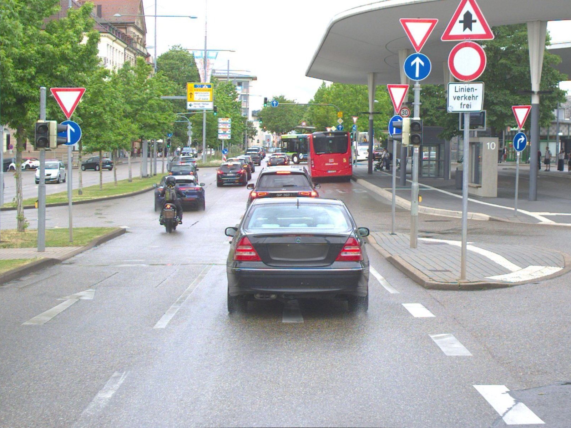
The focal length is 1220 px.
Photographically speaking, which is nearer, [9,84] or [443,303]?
[443,303]

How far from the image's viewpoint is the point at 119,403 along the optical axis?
8825 millimetres

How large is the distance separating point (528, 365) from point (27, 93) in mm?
22077

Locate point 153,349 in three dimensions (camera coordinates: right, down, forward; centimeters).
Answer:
(-126, 128, 1164)

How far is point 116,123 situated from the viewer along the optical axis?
201ft

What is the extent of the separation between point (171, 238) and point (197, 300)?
49.8 ft

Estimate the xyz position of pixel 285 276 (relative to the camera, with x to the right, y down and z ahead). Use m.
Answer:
(0.00, 0.68, 13.41)

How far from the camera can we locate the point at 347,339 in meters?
12.2

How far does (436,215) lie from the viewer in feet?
132

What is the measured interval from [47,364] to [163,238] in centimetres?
2093

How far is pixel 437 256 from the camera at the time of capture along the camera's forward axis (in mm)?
23190

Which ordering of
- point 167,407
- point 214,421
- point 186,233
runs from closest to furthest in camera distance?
point 214,421 → point 167,407 → point 186,233

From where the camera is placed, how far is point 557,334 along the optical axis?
12.7m

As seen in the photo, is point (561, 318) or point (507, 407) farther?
point (561, 318)

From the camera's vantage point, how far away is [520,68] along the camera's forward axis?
201ft

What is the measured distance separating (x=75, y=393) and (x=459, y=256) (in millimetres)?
14789

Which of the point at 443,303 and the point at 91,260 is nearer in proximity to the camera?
the point at 443,303

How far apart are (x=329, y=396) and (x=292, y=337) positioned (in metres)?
3.37

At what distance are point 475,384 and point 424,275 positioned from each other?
32.4 feet

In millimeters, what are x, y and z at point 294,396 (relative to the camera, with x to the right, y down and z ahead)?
(68, 1363, 9223)

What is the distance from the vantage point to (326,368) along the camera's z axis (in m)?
10.5

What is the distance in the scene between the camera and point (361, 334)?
42.5 ft

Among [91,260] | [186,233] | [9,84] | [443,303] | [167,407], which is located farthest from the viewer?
[186,233]
